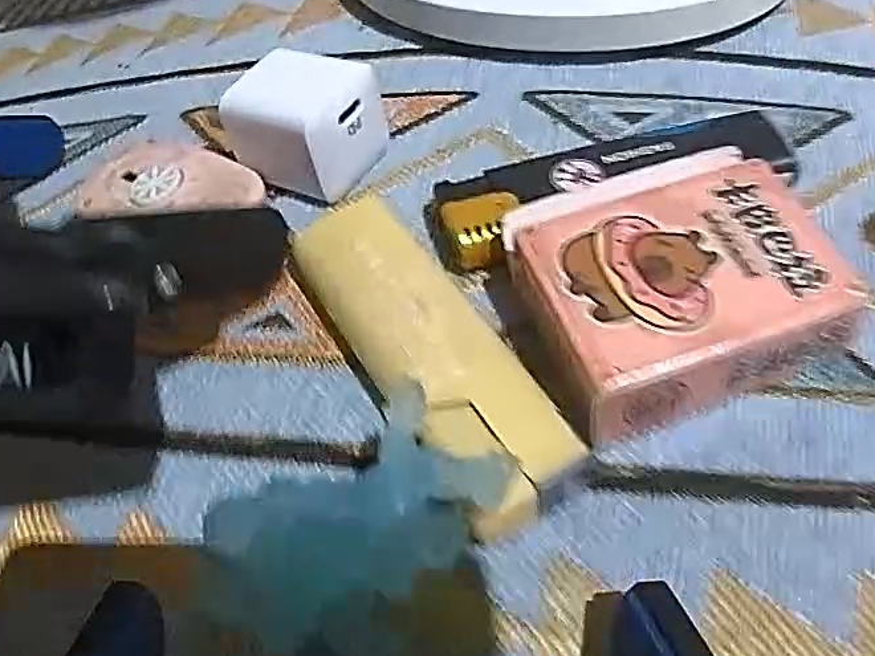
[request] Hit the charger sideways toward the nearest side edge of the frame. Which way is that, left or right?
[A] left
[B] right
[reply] A
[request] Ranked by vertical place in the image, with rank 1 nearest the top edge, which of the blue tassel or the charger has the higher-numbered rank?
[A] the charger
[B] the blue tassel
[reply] B
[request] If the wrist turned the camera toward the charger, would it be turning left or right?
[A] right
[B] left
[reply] B
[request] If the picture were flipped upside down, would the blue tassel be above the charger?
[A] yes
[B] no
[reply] A
